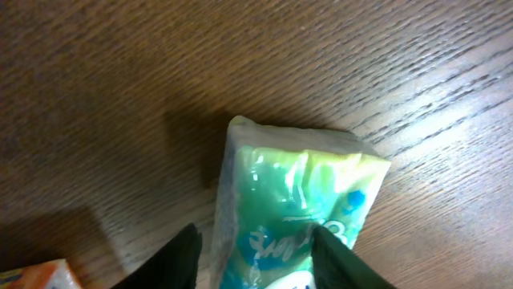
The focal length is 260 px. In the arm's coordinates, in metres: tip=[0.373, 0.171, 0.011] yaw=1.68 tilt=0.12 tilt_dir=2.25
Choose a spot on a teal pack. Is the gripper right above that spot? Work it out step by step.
Teal pack: pixel (303, 175)
Going straight down, the gripper lands at: (253, 239)
Gap right in the image: about 0.015 m
Gap up in the image: about 0.029 m
Image right, in the arm's axes = (cos(yaw), sin(yaw)) = (cos(1.68), sin(1.68)) = (-0.109, 0.994)
Image up, in the arm's axes = (-sin(yaw), cos(yaw)) = (-0.994, -0.109)
Move = gap right * image right + gap up * image up = 0.015 * (-0.109, 0.994) + 0.029 * (-0.994, -0.109) = (-0.030, 0.012) m
Target = tip + move = (0.373, 0.171) + (-0.030, 0.012) = (0.343, 0.183) m
Length of the move = sqrt((-0.030)^2 + 0.012^2) = 0.032 m
Lined up (within 0.02 m)? 0.032 >= 0.02, so no
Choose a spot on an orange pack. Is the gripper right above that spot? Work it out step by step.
Orange pack: pixel (49, 275)
Going straight down, the gripper lands at: (253, 239)
Gap right in the image: about -0.081 m
Gap up in the image: about -0.020 m
Image right, in the arm's axes = (cos(yaw), sin(yaw)) = (cos(1.68), sin(1.68)) = (-0.109, 0.994)
Image up, in the arm's axes = (-sin(yaw), cos(yaw)) = (-0.994, -0.109)
Move = gap right * image right + gap up * image up = -0.081 * (-0.109, 0.994) + (-0.020) * (-0.994, -0.109) = (0.029, -0.078) m
Target = tip + move = (0.373, 0.171) + (0.029, -0.078) = (0.402, 0.093) m
Length of the move = sqrt(0.029^2 + (-0.078)^2) = 0.083 m
Lined up (within 0.02 m)? 0.083 >= 0.02, so no
